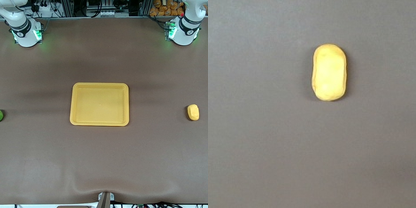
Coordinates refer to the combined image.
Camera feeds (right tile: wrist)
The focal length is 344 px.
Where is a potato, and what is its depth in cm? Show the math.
Position in the image: (331, 72)
Edges: (329, 43), (329, 101)
Size in the image = 101 - 43 = 58 px
Real size ≈ 9.3 cm
Depth = focal length · real size / size in the image = 344 · 9.3 / 58 = 55.2 cm
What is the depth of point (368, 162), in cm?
63.2
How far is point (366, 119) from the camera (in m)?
0.615
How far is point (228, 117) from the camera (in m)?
0.625
